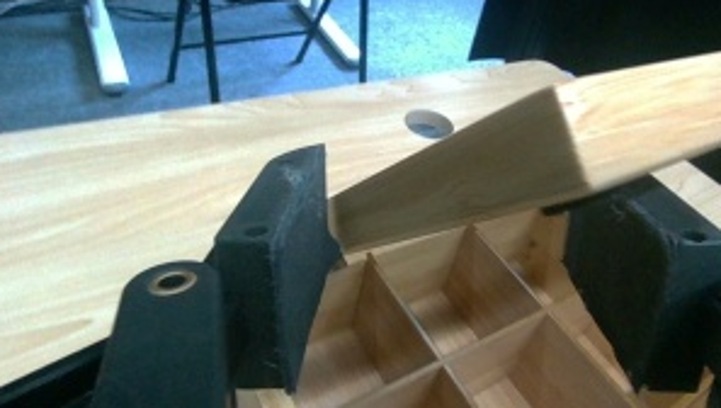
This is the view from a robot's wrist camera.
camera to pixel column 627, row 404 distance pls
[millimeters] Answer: 241 mm
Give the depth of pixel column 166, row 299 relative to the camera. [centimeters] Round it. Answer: 7 cm
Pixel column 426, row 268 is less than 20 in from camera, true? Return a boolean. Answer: True
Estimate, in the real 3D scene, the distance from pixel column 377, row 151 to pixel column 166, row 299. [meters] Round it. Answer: 0.41 m
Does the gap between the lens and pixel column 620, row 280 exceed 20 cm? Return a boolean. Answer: False
